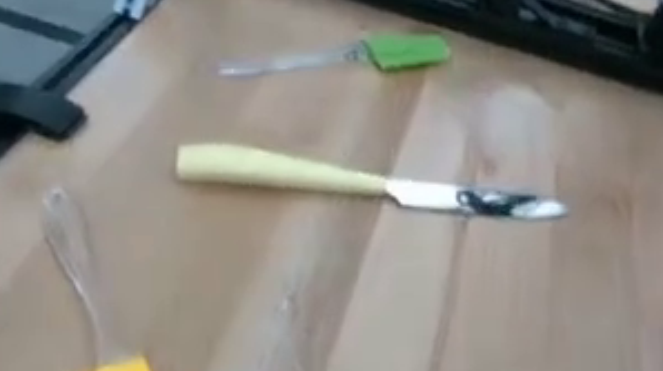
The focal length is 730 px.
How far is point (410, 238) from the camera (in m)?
0.366
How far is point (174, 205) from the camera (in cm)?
34.8
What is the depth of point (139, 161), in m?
0.364
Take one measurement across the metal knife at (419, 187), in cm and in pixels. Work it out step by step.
True size ≈ 21.2 cm
Endpoints: (179, 159), (563, 205)
Size in the image = sqrt((563 - 179)^2 + (205 - 159)^2) = 387 px
